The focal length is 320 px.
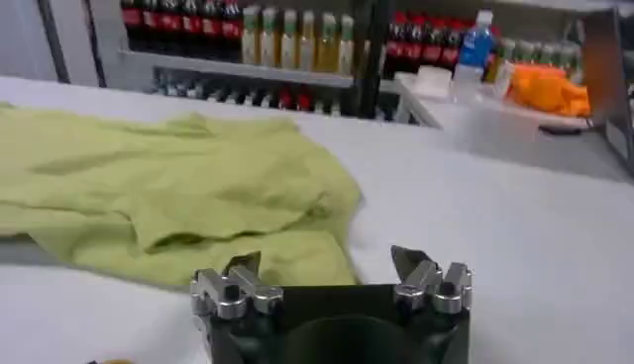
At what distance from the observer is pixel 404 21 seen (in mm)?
1182

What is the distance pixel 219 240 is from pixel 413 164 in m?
0.289

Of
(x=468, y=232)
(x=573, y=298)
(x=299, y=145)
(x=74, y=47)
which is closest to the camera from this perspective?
(x=573, y=298)

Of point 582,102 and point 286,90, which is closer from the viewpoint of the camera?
point 582,102

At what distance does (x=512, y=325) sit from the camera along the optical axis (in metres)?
0.228

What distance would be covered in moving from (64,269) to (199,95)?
1.193 meters

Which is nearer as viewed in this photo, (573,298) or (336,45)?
(573,298)

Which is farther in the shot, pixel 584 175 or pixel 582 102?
pixel 582 102

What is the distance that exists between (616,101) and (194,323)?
69.5 centimetres

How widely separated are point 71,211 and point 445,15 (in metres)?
1.525

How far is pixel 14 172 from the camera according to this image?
0.307 m

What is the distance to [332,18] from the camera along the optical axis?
1169mm

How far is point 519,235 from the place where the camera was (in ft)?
1.075

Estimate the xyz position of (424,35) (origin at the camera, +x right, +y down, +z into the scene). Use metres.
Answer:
(0.395, -0.570, 1.206)

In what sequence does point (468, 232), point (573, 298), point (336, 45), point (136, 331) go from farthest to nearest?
point (336, 45) > point (468, 232) > point (573, 298) > point (136, 331)

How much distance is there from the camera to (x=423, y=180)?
16.05 inches

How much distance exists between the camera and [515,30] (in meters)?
1.446

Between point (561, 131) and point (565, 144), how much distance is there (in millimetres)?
83

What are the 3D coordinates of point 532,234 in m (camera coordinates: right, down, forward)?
(0.220, 0.050, 0.330)

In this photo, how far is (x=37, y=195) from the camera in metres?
0.279

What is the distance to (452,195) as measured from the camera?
0.383m

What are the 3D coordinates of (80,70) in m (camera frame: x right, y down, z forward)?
(-1.348, -0.657, 1.804)

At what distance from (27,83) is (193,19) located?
73.1 cm
